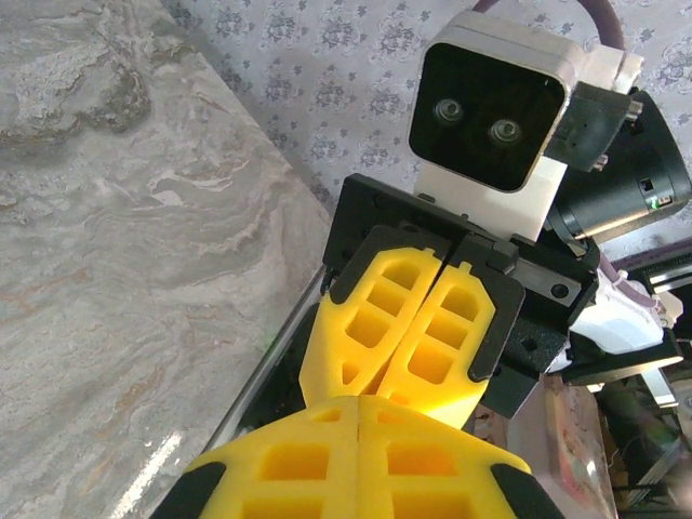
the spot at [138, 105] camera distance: 0.488 meters
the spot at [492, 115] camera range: 0.108 meters
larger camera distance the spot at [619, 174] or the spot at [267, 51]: The spot at [267, 51]
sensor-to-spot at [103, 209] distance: 0.411 meters
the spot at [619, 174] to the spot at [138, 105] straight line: 0.495 meters
